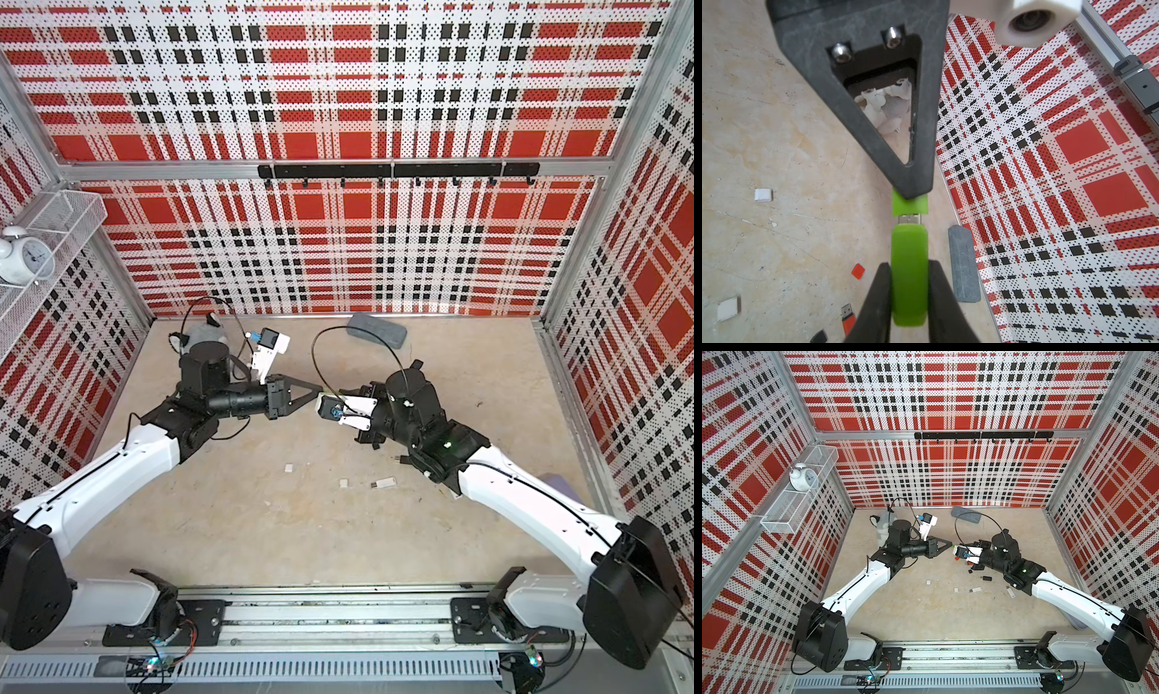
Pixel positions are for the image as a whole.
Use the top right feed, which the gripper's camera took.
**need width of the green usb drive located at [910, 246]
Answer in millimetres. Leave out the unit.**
17

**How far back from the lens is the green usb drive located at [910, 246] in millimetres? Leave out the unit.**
91

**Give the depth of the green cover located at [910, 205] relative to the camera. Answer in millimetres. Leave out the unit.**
92

